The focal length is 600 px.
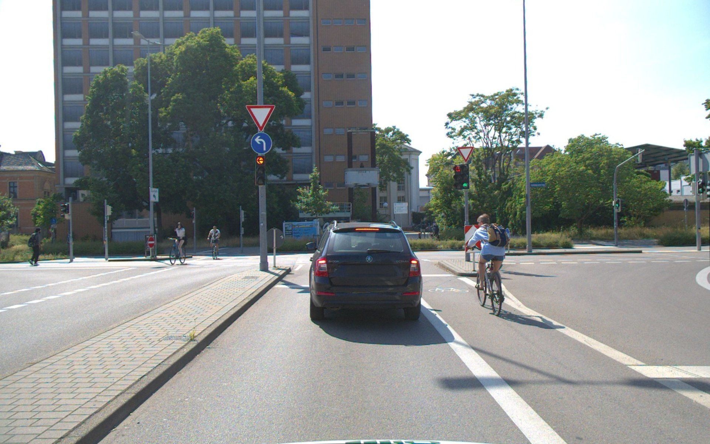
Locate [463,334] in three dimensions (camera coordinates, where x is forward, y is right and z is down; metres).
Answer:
(8.14, 1.40, 1.51)

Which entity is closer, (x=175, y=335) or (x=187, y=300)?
(x=175, y=335)

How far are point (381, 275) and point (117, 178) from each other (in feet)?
172

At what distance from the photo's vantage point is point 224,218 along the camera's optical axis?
60082mm

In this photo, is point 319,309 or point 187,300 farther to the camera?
point 187,300

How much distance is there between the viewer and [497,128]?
6948 centimetres

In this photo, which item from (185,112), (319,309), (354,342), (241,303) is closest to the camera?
(354,342)

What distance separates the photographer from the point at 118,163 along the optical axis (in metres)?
53.1

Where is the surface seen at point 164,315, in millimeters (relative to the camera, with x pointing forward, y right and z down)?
(8885, -2920, 1379)

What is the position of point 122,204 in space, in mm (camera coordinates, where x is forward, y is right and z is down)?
(56252, -22429, -1273)

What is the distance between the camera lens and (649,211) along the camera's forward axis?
53968mm

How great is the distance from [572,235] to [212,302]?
1755 inches

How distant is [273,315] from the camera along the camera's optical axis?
967cm

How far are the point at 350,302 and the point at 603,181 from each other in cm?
4119

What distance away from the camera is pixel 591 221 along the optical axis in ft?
185

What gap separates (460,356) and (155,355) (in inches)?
132

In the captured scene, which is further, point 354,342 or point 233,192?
point 233,192

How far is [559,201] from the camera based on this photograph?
47476mm

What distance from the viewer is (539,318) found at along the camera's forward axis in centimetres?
956

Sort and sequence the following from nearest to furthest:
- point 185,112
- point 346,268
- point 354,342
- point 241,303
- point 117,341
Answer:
point 117,341, point 354,342, point 346,268, point 241,303, point 185,112

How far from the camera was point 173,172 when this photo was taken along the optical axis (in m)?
52.6

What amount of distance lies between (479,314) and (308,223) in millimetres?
45109

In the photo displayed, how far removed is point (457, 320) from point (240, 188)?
48.5 metres
